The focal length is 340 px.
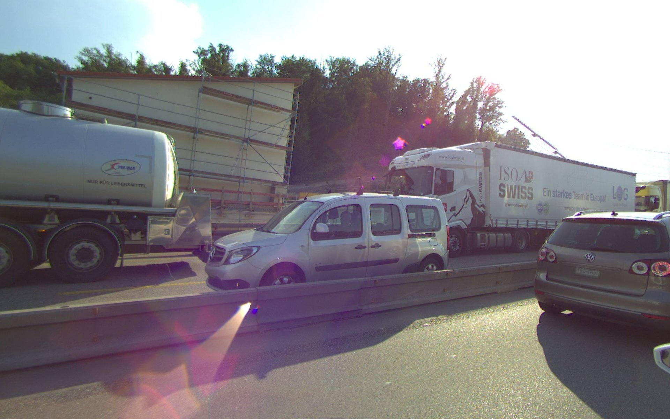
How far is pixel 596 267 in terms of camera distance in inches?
163

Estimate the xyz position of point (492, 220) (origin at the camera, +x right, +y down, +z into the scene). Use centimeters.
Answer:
(578, 31, 1285)

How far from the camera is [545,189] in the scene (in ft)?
48.3

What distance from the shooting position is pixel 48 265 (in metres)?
7.81

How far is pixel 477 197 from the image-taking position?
40.6ft

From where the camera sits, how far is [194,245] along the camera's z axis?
25.3 feet

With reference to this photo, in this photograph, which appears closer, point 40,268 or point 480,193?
point 40,268

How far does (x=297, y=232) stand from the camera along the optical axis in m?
5.28

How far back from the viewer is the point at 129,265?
26.2ft

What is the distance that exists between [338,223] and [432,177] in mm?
7177

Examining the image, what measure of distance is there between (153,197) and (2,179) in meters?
2.36

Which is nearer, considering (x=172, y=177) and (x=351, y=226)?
(x=351, y=226)

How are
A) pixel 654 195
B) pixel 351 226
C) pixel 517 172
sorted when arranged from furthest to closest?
pixel 654 195
pixel 517 172
pixel 351 226

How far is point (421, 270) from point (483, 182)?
27.0ft

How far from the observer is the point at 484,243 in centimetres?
1270

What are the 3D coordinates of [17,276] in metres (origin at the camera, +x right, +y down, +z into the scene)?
(-5.94, 1.14, 6.38)

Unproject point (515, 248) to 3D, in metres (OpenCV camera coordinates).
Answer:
(7.12, 1.41, 13.76)

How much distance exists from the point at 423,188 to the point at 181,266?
742 centimetres

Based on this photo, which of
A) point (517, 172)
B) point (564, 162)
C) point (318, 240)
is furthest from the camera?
point (564, 162)

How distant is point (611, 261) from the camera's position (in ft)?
13.2

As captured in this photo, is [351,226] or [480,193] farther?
[480,193]

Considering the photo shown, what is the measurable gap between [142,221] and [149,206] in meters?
0.94

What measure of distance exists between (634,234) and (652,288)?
606 mm
